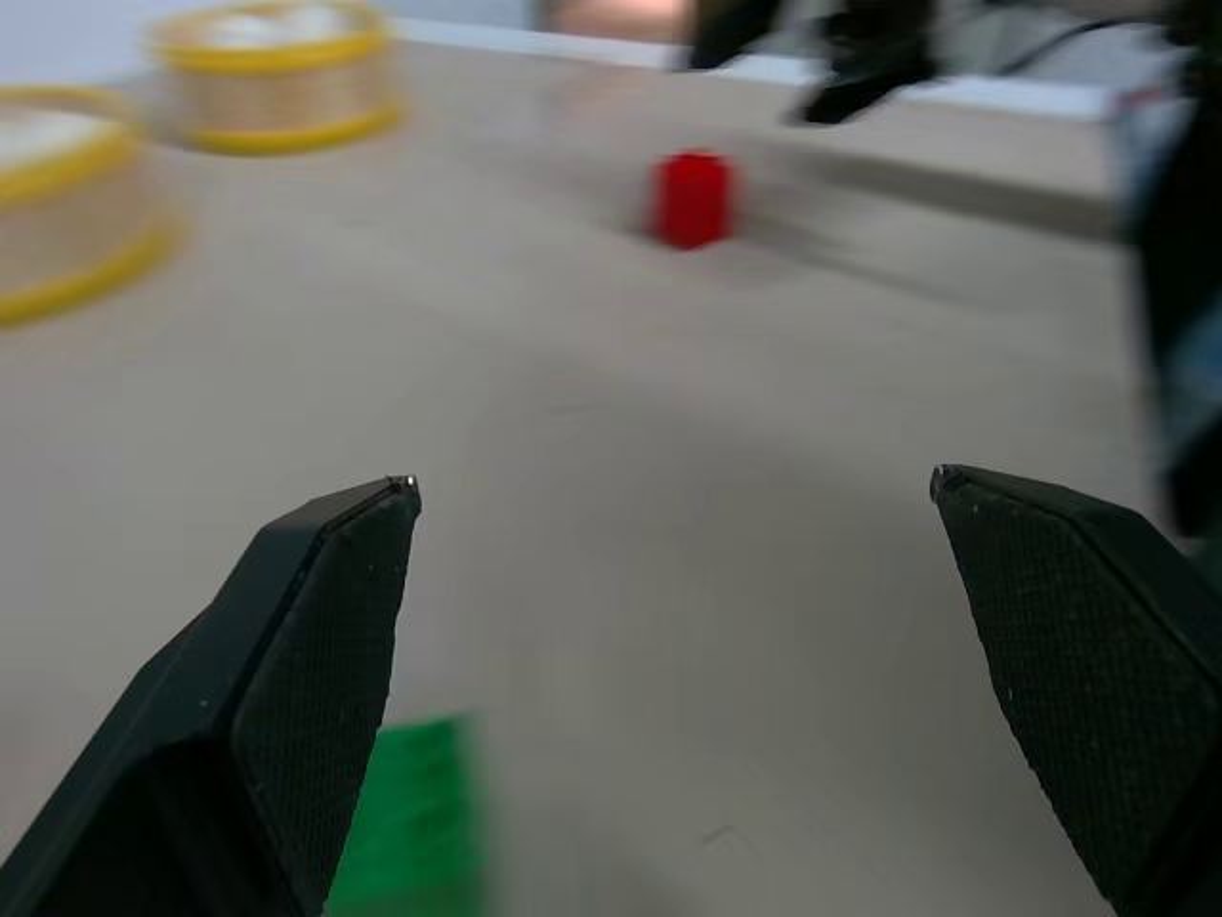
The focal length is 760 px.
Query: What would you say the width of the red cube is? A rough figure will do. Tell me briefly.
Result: Somewhere near 38 millimetres.
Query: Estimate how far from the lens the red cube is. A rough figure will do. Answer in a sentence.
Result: That's 363 millimetres.
